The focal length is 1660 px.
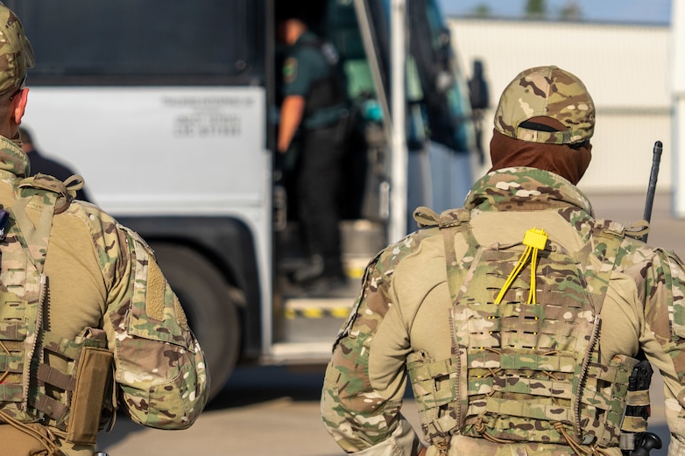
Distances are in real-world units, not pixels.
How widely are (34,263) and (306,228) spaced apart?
316 inches

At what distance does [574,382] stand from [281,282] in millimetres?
7629

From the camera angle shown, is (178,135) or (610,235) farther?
(178,135)

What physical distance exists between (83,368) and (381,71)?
7.96 metres

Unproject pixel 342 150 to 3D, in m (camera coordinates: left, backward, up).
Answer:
(0.00, -11.05, 0.52)

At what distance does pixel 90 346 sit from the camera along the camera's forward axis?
316 cm

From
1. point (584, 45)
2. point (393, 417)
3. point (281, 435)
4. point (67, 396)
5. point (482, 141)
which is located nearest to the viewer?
point (67, 396)

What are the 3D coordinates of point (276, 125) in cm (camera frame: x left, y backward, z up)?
(43, -1077, 67)

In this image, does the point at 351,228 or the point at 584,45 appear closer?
the point at 351,228

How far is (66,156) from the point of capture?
1047 centimetres

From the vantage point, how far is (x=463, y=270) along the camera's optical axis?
3.58 m

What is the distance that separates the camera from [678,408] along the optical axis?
3.61 m

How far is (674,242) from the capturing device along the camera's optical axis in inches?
1326

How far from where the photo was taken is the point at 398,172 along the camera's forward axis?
10.8 meters

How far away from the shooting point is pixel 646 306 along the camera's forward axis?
3558mm

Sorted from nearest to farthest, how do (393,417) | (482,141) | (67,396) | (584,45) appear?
(67,396) → (393,417) → (482,141) → (584,45)

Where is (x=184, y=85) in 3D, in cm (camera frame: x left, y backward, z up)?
(102, -1065, 92)

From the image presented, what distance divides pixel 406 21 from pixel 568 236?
771cm

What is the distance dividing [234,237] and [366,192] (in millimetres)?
1304

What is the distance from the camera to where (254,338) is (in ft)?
35.3

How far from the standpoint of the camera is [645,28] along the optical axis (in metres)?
67.1

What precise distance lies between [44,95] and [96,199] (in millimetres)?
751
